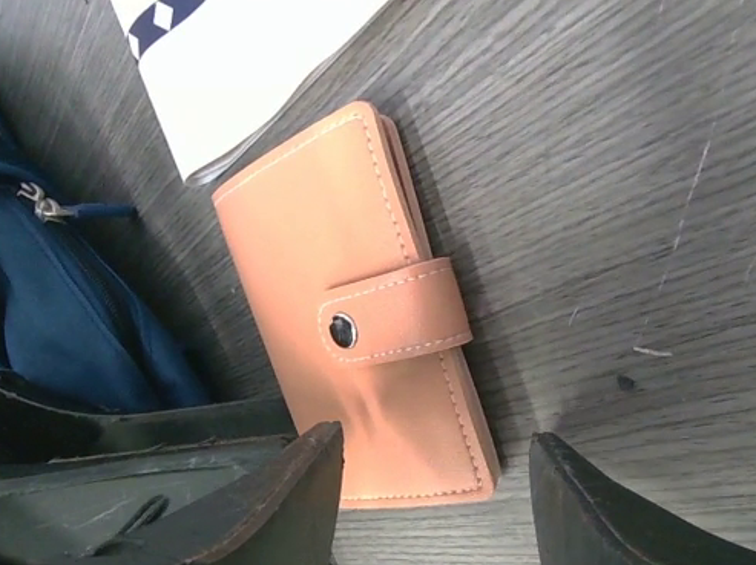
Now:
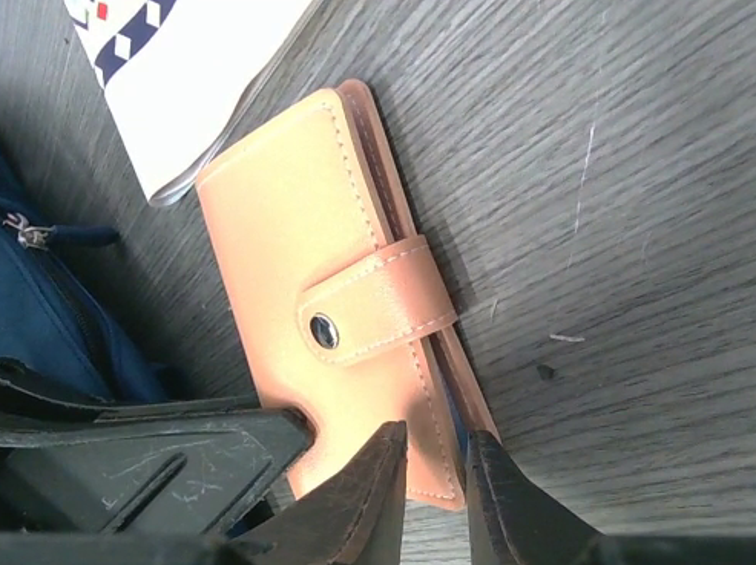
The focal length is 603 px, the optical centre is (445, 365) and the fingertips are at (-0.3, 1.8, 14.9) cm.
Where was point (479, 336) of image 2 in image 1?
[552, 342]
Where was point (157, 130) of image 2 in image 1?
[197, 108]
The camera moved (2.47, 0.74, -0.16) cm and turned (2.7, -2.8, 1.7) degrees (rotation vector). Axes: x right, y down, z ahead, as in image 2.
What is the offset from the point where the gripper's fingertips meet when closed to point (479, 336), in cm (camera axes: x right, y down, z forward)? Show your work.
In image 1: (552, 342)
Lens distortion: small
Corrected for the turn = (552, 342) rotated by (-2.7, 2.8, -1.7) degrees = (582, 367)
Parallax in x = 582 - 479 = 103 px
Pixels from centre = 582 - 445 = 137 px
Depth = (focal length * move right - pixels from centre * move ahead) / parallax = (603 * 2.47 - 137 * (-0.16)) / 103 = (1489.41 - (-21.92)) / 103 = 1511.33 / 103 = 14.7 cm
Right of the camera = (x - centre x) * depth / focal length = (479 - 445) * 14.7 / 603 = 0.8 cm
Down from the camera = (y - centre y) * depth / focal length = (336 - 365) * 14.7 / 603 = -0.7 cm
From the fingertips = (right, down, depth) - fingertips = (0.8, -0.7, 14.7) - (-0.3, 1.8, 14.9) = (1.1, -2.5, -0.2) cm
Between the fingers? no
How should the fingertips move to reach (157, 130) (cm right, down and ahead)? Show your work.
In image 1: (197, 108)
Lens distortion: small
Corrected for the turn = (197, 108) rotated by (-2.7, 2.8, -1.7) degrees = (228, 152)
Parallax in x = 228 - 157 = 71 px
Pixels from centre = 228 - 445 = -217 px
Depth = (focal length * move right - pixels from centre * move ahead) / parallax = (603 * 2.47 - (-217) * (-0.16)) / 71 = (1489.41 - 34.72) / 71 = 1454.69 / 71 = 20.5 cm
Right of the camera ~ -10.0 cm
Down from the camera ~ -8.1 cm
From the fingertips = (right, down, depth) - fingertips = (-10.0, -8.1, 20.5) - (-0.3, 1.8, 14.9) = (-9.7, -9.9, 5.6) cm
Between the fingers? no
